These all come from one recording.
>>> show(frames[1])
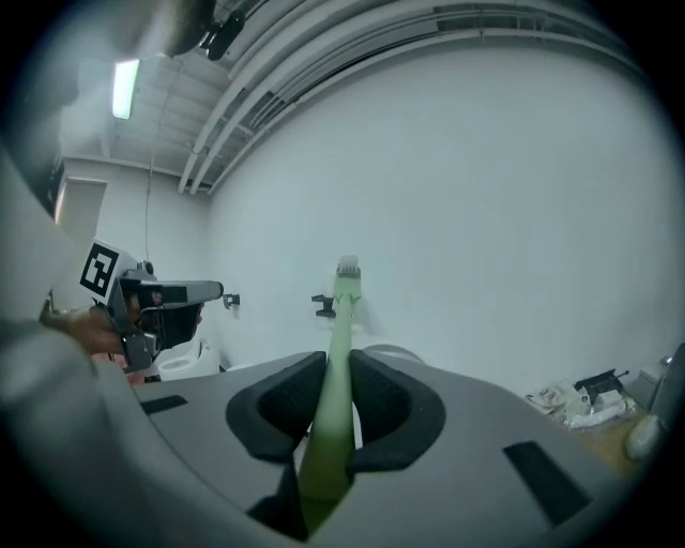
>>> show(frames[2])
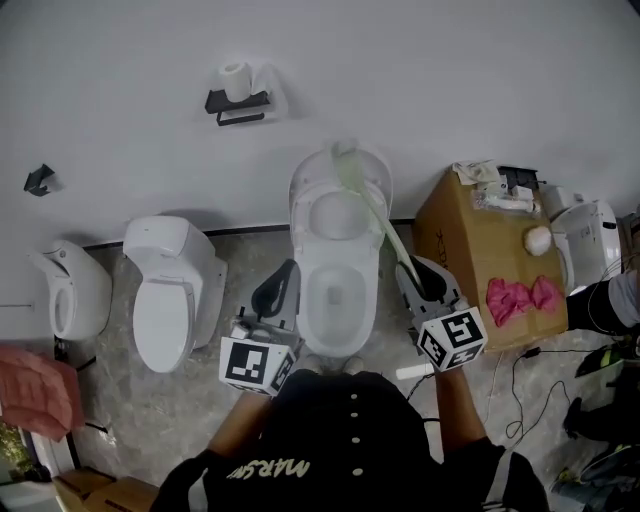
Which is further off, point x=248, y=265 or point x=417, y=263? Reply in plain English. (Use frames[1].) Between point x=248, y=265 and point x=417, y=263, the greater distance from the camera belongs to point x=248, y=265.
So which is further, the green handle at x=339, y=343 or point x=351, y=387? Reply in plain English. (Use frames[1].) Checking the green handle at x=339, y=343 against point x=351, y=387, the farther from the camera turns out to be the green handle at x=339, y=343.
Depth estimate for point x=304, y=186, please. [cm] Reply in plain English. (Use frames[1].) The depth at point x=304, y=186 is 93.1 centimetres.
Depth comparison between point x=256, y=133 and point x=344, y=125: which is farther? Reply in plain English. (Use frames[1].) Of point x=256, y=133 and point x=344, y=125, the one with the larger depth is point x=256, y=133.
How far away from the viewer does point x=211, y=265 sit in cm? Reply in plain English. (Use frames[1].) The camera's distance to point x=211, y=265 comes out to 179.8 centimetres.
